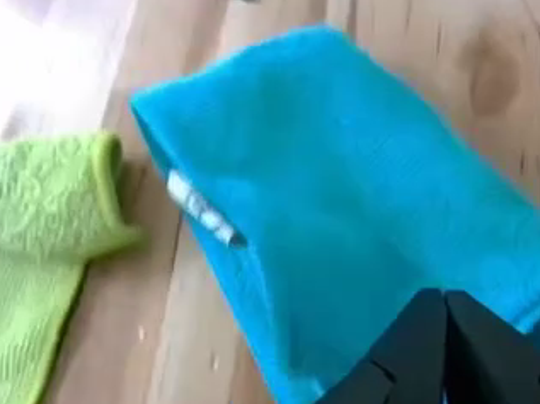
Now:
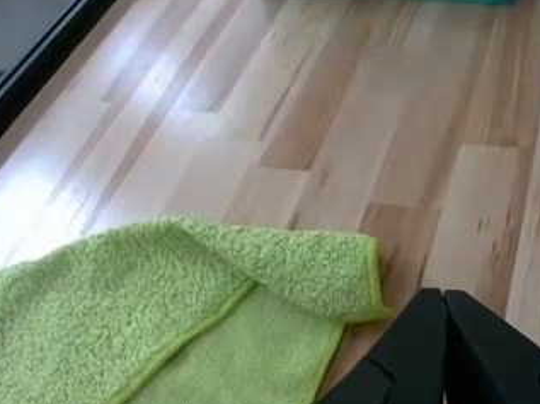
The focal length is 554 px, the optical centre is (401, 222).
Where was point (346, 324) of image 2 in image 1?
[86, 261]
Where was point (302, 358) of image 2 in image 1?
[25, 323]
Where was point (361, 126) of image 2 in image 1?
out of view
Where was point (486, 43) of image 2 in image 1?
out of view
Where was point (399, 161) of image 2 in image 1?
[150, 25]
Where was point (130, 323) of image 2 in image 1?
out of view
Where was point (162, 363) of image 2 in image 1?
out of view
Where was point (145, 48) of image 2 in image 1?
out of view
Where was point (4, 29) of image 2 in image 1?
out of view
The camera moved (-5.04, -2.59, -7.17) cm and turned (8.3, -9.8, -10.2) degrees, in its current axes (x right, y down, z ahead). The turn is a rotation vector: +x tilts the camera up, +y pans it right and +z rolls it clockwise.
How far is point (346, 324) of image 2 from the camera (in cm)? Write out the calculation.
Same point in image 1: (86, 261)
Lens distortion: small
Corrected for the turn = (86, 261) rotated by (-8.3, 9.8, 10.2) degrees = (189, 291)
Parallax in x = 189 - 346 = -157 px
Pixels from centre = 189 - 401 = -212 px
Depth = (focal length · move right - pixels from centre · move ahead) / parallax = (554 · (-5.04) - (-212) · (-7.17)) / (-157) = (-2792.16 - 1520.04) / (-157) = -4312.2 / (-157) = 27.5 cm
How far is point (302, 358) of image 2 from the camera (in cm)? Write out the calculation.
Same point in image 1: (25, 323)
Lens distortion: small
Corrected for the turn = (25, 323) rotated by (-8.3, 9.8, 10.2) degrees = (125, 338)
Parallax in x = 125 - 302 = -177 px
Pixels from centre = 125 - 401 = -276 px
Depth = (focal length · move right - pixels from centre · move ahead) / parallax = (554 · (-5.04) - (-276) · (-7.17)) / (-177) = (-2792.16 - 1978.92) / (-177) = -4771.08 / (-177) = 27.0 cm
